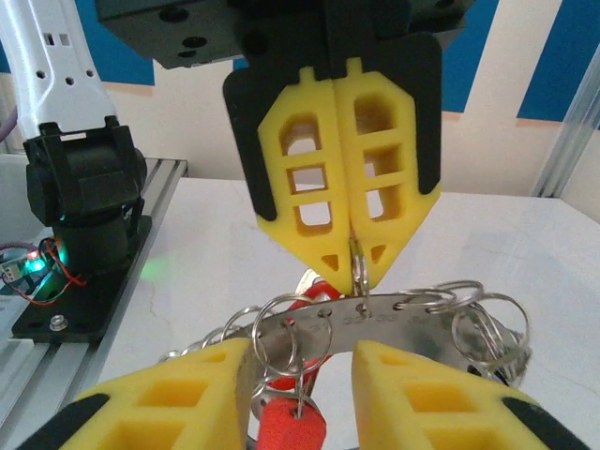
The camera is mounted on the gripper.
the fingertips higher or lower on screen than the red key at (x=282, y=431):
Higher.
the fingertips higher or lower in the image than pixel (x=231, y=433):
Higher.
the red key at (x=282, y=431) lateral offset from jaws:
Left 0.6 cm.
